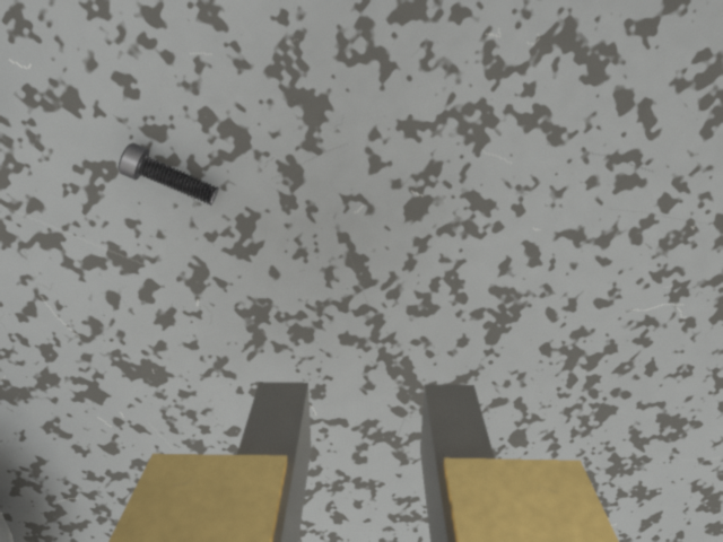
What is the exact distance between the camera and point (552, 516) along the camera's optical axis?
0.207 ft

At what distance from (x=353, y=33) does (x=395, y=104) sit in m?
0.028

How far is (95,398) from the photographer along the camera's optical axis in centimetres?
24.5

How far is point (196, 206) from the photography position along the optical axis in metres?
0.208

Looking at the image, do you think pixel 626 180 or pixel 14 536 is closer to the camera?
pixel 626 180

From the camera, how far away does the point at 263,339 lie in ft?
0.765

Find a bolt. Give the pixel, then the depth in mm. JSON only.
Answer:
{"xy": [154, 169], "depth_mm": 193}

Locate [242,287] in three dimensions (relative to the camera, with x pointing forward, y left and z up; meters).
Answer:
(0.223, 0.050, -0.007)

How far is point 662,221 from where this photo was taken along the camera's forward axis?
21.3 cm

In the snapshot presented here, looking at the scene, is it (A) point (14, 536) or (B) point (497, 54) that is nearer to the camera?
(B) point (497, 54)

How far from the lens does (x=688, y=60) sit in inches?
7.41

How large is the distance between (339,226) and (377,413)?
0.312ft

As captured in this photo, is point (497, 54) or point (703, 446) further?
point (703, 446)

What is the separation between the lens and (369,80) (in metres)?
0.190

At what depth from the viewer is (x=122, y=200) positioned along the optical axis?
20.6 cm

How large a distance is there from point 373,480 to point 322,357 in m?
0.077

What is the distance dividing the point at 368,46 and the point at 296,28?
0.083 ft

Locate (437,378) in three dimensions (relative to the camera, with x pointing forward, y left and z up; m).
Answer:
(0.243, -0.035, -0.049)
